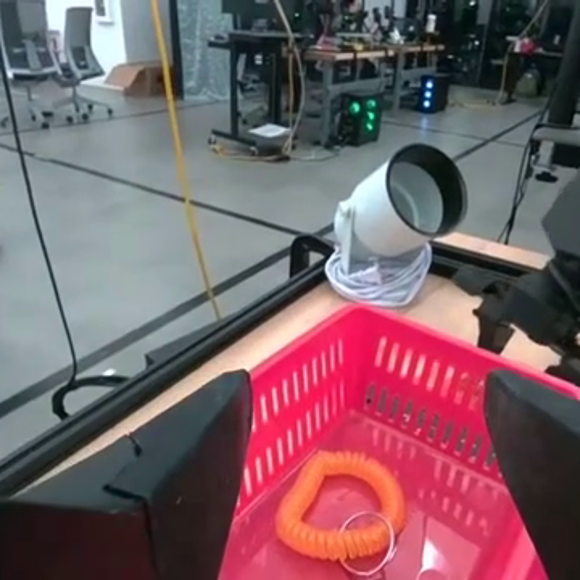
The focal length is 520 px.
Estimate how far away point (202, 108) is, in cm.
584.9
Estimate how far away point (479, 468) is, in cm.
23.6
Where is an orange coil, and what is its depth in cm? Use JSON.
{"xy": [326, 545], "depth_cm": 19.8}
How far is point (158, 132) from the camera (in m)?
5.027
